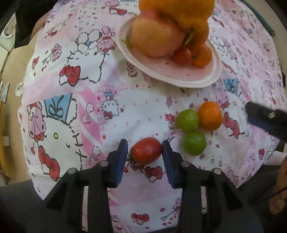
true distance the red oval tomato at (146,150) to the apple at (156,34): 13.7 centimeters
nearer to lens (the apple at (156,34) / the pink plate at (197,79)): the apple
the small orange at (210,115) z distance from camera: 13.1 centimeters
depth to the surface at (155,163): 13.3 centimeters
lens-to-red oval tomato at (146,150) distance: 11.1 centimeters
